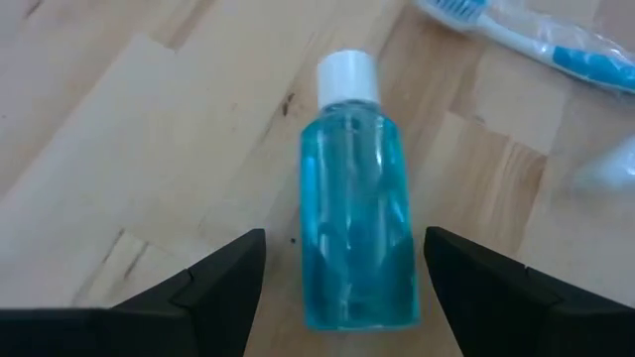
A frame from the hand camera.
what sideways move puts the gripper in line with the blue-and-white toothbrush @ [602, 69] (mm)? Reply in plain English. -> Lining my fingers up with the blue-and-white toothbrush @ [602, 69] takes a sideways move of 105 millimetres to the right.
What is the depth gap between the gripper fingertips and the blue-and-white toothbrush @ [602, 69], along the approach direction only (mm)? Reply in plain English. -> The axial distance from the jaws to the blue-and-white toothbrush @ [602, 69] is 41 millimetres.
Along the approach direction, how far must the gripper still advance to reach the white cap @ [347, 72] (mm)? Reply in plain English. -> The along-axis distance from the fingertips to the white cap @ [347, 72] works out to 19 millimetres.
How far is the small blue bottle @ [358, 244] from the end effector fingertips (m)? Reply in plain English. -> The gap between the jaw tips and the small blue bottle @ [358, 244] is about 0.016 metres.
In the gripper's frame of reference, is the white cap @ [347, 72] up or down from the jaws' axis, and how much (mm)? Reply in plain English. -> In the gripper frame, the vertical correction needed to align with the white cap @ [347, 72] is 53 millimetres up.
